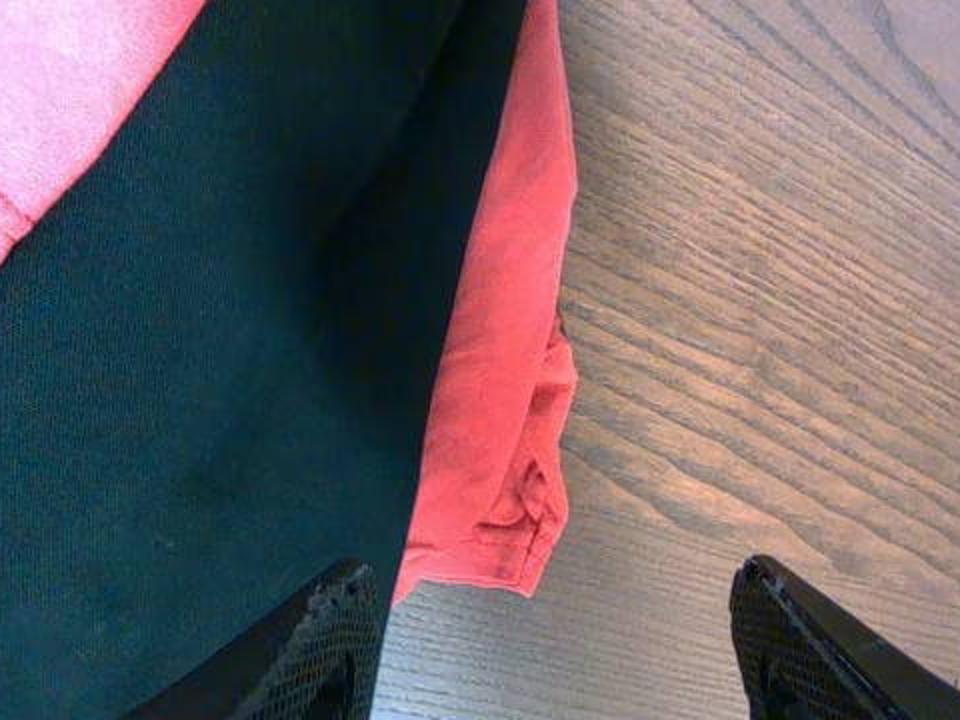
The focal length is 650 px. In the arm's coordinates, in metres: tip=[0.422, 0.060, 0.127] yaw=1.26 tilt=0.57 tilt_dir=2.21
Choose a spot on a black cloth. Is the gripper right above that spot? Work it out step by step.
Black cloth: pixel (173, 387)
Spot straight below the gripper: (422, 466)
Gap right in the image ≈ -0.068 m
Gap up in the image ≈ 0.025 m
Image right, in the arm's axes = (cos(yaw), sin(yaw)) = (cos(1.26), sin(1.26)) = (0.306, 0.952)
Image up, in the arm's axes = (-sin(yaw), cos(yaw)) = (-0.952, 0.306)
Move = gap right * image right + gap up * image up = -0.068 * (0.306, 0.952) + 0.025 * (-0.952, 0.306) = (-0.045, -0.057) m
New position = tip + move = (0.422, 0.060) + (-0.045, -0.057) = (0.377, 0.003) m
Distance to move = sqrt((-0.045)^2 + (-0.057)^2) = 0.073 m
Lined up (within 0.02 m)? 0.073 >= 0.02, so no
